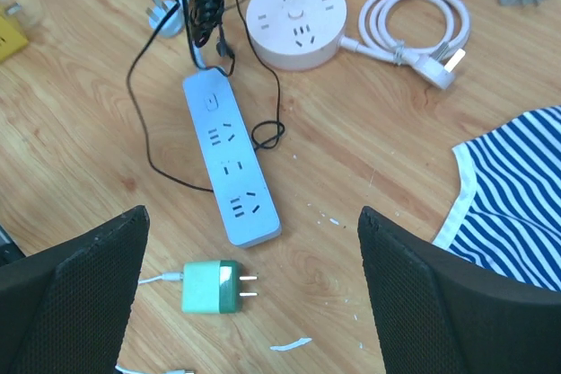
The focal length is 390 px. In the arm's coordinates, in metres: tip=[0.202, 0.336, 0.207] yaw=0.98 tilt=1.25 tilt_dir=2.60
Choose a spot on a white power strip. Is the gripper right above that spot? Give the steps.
White power strip: at (241, 190)
Where the gripper would land: (291, 274)
Error right in the picture ~ -0.039 m
Error up in the picture ~ 0.065 m
Picture right, in the arm's axes = (cos(yaw), sin(yaw)) = (cos(0.98), sin(0.98)) = (0.557, 0.830)
Picture up, in the arm's axes = (-sin(yaw), cos(yaw)) = (-0.830, 0.557)
Move = error right * picture right + error up * picture up = -0.039 * (0.557, 0.830) + 0.065 * (-0.830, 0.557) = (-0.076, 0.004) m
Goal = tip + move = (0.202, 0.336) + (-0.076, 0.004) = (0.126, 0.340) m
Distance to move = sqrt((-0.076)**2 + 0.004**2) = 0.076 m
Lined up (within 0.02 m)? 0.076 >= 0.02, so no
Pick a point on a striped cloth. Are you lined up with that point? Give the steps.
Striped cloth: at (549, 219)
Where the gripper would land: (291, 274)
Error right in the picture ~ 0.210 m
Error up in the picture ~ 0.039 m
Picture right, in the arm's axes = (cos(yaw), sin(yaw)) = (cos(0.98), sin(0.98)) = (0.557, 0.830)
Picture up, in the arm's axes = (-sin(yaw), cos(yaw)) = (-0.830, 0.557)
Move = error right * picture right + error up * picture up = 0.210 * (0.557, 0.830) + 0.039 * (-0.830, 0.557) = (0.085, 0.196) m
Goal = tip + move = (0.202, 0.336) + (0.085, 0.196) = (0.287, 0.532) m
Distance to move = sqrt(0.085**2 + 0.196**2) = 0.214 m
Lined up (within 0.02 m)? 0.214 >= 0.02, so no
